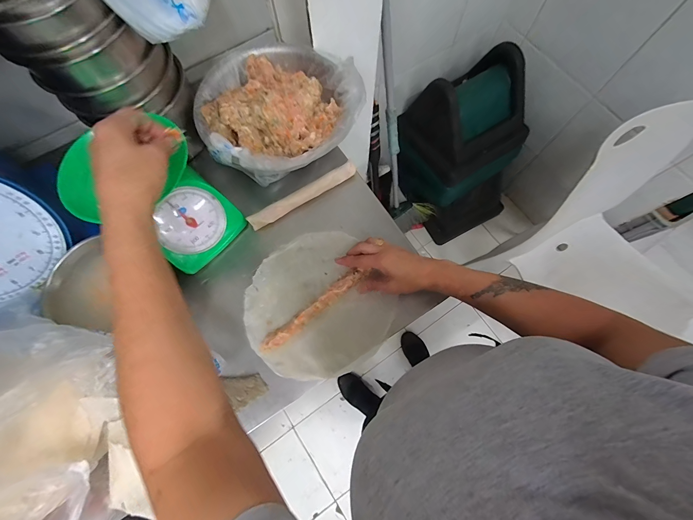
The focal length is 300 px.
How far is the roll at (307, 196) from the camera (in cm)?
52.5
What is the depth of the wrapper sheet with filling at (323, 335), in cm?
47.8
